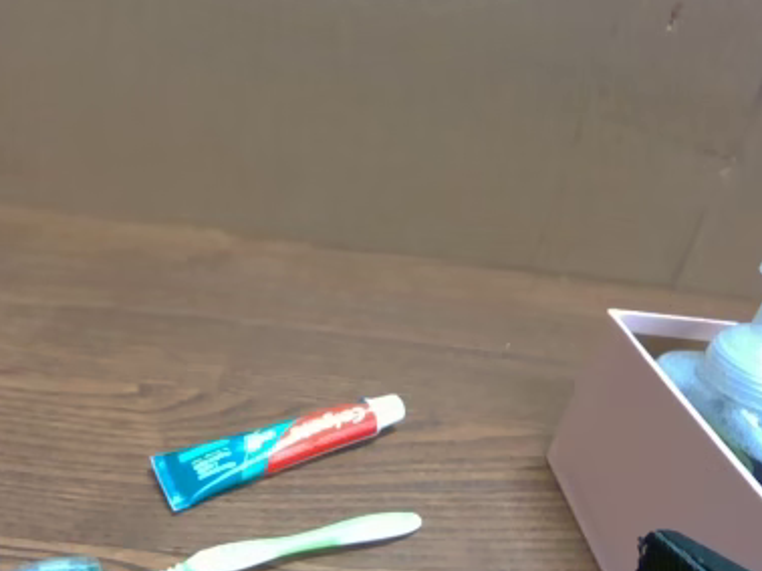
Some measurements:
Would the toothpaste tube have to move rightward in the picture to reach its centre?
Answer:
yes
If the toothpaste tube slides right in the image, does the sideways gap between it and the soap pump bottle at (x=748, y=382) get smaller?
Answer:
yes
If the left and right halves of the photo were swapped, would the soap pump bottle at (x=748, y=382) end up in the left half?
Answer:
yes
